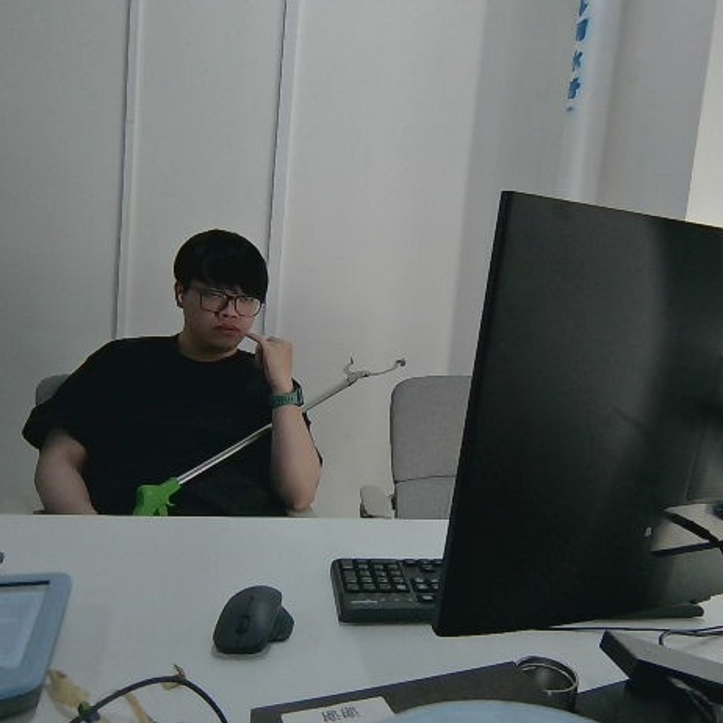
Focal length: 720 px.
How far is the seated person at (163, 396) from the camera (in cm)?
145.8
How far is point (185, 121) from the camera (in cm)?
208.8
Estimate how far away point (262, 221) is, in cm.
218.5
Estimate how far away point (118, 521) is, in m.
1.00
